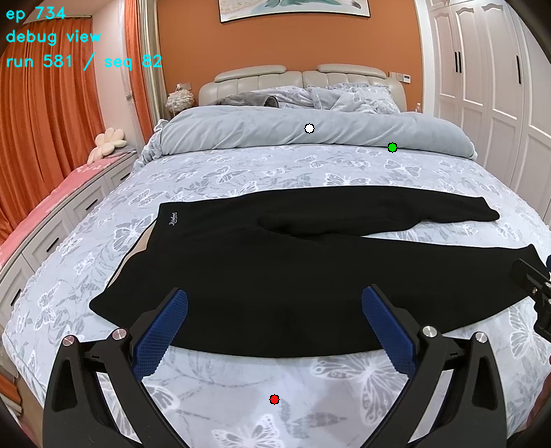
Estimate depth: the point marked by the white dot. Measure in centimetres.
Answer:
87.3
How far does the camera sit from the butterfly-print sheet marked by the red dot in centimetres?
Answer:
17.0
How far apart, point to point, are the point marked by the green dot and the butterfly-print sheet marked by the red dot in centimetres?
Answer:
99.9
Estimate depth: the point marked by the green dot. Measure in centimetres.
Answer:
82.7
